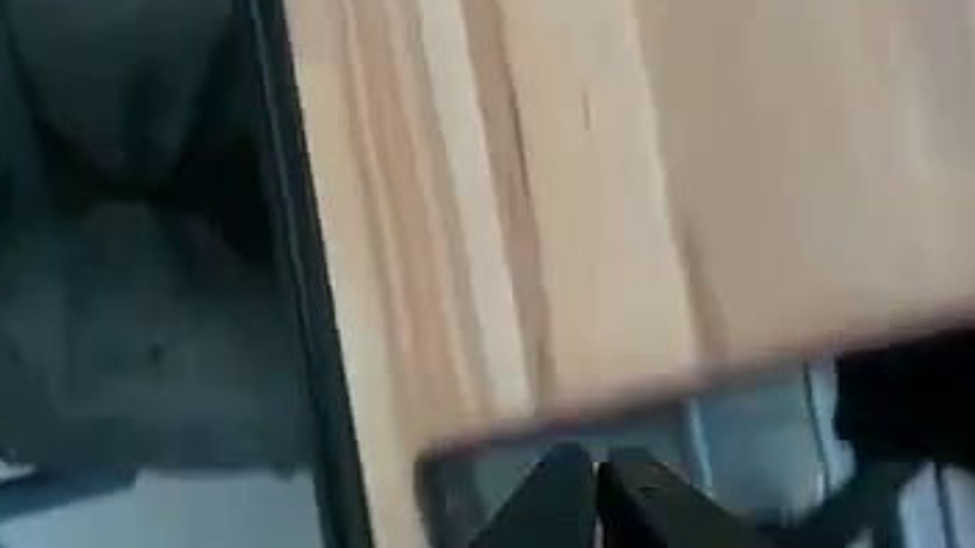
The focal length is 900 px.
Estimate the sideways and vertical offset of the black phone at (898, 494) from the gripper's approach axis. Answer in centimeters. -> Right by 6.7 centimeters, then down by 4.2 centimeters
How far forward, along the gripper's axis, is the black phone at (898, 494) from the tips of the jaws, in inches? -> 2.8 inches
